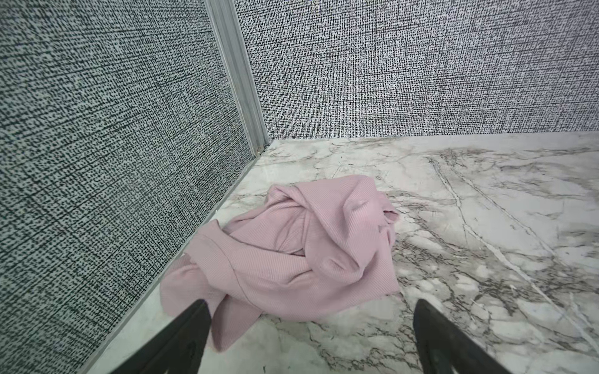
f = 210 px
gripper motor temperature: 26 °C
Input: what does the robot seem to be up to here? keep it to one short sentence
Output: it looks like it's getting ready to pick up or fold the crumpled cloth.
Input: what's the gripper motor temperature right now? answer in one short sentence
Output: the gripper motor is at 26 °c.
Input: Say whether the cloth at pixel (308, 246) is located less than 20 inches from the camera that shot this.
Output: yes
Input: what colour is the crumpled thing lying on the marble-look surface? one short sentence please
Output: it's a soft pale pink.
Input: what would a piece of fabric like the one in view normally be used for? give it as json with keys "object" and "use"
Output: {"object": "cloth", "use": "wiping or drying things"}
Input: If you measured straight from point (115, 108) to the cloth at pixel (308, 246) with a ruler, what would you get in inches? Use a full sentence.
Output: The actual distance between point (115, 108) and the cloth at pixel (308, 246) is close to 11.3 inches.
